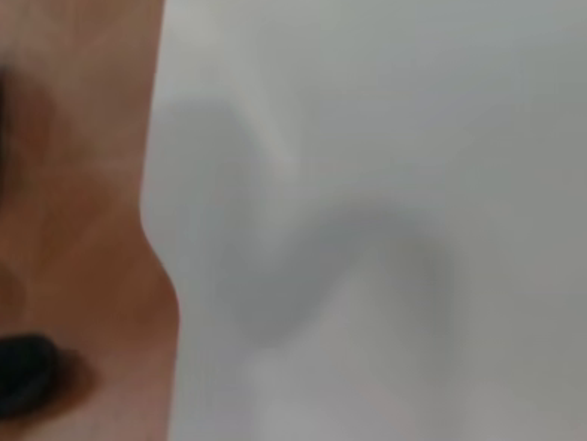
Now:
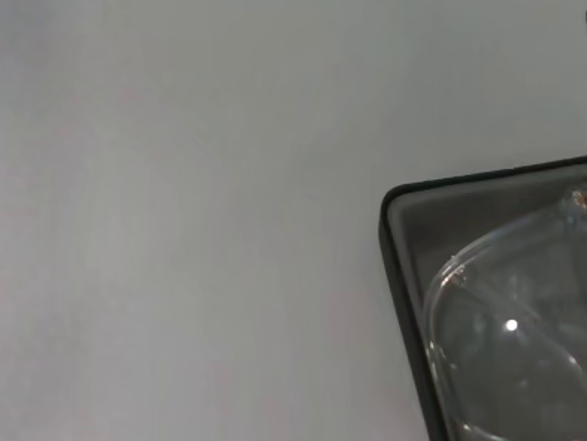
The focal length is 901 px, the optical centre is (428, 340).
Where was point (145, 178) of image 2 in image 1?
[523, 429]
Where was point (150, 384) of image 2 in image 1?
out of view
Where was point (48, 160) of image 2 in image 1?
[458, 411]
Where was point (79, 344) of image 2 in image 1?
out of view
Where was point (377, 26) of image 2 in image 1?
out of view
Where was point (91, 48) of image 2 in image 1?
[490, 322]
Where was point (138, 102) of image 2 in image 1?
[521, 366]
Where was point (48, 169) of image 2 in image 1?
[458, 418]
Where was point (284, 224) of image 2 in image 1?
out of view
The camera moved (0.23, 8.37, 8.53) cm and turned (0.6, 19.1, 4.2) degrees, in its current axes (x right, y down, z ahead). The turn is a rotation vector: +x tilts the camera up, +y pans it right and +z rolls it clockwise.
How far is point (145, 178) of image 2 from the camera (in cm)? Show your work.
Same point in image 1: (523, 429)
Lens distortion: small
With the camera's turn undone = (523, 429) rotated by (-0.6, -19.1, -4.2) degrees = (226, 444)
Shift in y = 444 - 178 = 266 px
Pixels from centre = 444 - 340 = 104 px
Depth = (focal length * move down - pixels from centre * move ahead) / shift = (901 * 8.37 - 104 * 8.53) / 266 = (7541.37 - 887.12) / 266 = 6654.25 / 266 = 25.0 cm
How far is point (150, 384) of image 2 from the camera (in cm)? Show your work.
Same point in image 1: out of view, so can't triangulate
Estimated depth ≈ 23.0 cm
